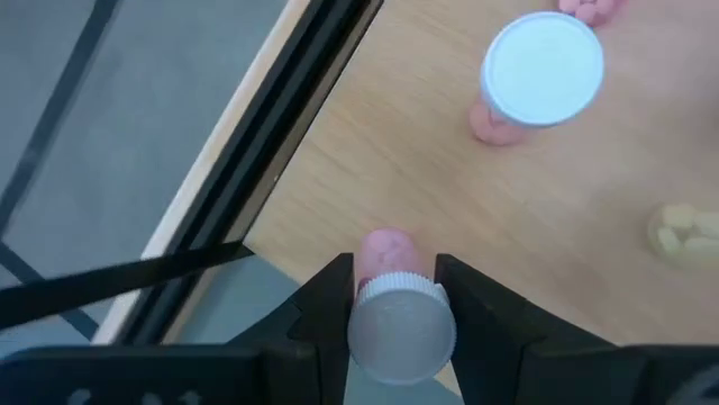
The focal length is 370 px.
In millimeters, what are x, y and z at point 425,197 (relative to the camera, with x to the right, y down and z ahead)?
(28, -4, 164)

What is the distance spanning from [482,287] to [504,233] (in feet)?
0.285

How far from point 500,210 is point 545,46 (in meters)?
0.113

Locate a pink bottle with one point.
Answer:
(387, 253)

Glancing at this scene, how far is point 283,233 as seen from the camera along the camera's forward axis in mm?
178

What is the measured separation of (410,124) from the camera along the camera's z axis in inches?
6.39

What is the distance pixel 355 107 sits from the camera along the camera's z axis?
16.6 centimetres

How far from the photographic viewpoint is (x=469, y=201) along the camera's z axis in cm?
16.1

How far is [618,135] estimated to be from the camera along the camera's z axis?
14.7cm

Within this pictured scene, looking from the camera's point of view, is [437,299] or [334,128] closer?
[437,299]

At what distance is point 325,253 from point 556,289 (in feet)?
0.346

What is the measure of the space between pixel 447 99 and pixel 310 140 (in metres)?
0.065

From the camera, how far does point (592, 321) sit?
157mm

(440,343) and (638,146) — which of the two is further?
(638,146)

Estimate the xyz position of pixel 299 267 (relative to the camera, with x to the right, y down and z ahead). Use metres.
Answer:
(-0.031, 0.030, 0.178)

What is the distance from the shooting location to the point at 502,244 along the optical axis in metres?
0.160

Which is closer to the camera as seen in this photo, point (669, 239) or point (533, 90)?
point (533, 90)

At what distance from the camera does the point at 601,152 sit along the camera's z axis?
0.149 meters
